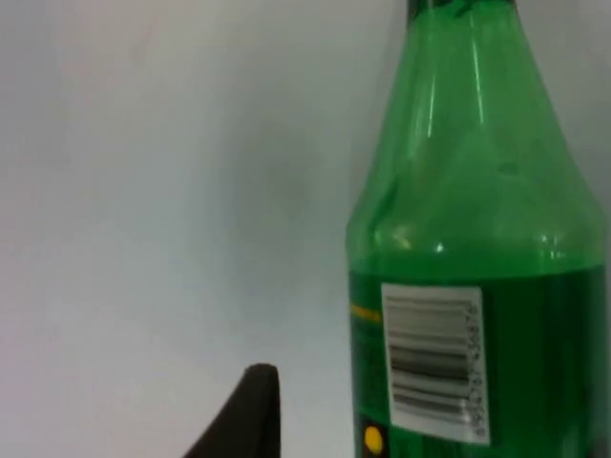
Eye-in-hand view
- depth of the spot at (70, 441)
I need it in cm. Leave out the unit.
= 19.8
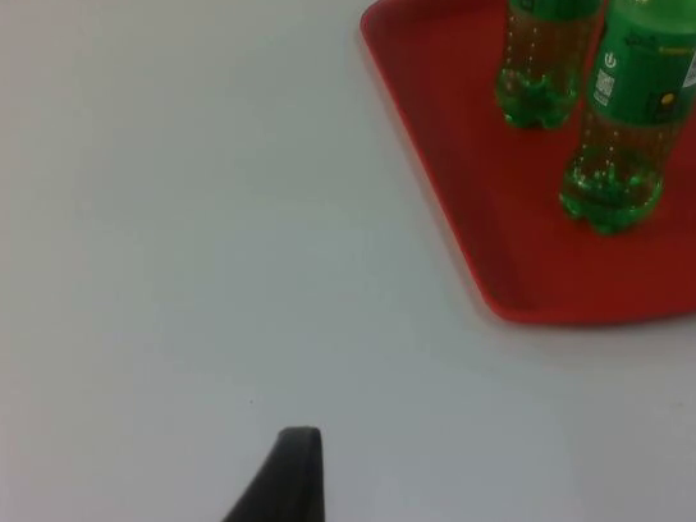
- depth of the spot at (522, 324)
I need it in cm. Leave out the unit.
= 47.5
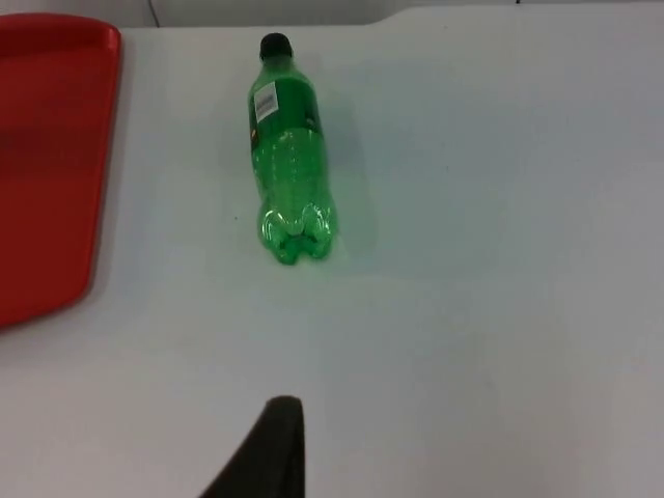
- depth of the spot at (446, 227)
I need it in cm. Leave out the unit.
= 51.4
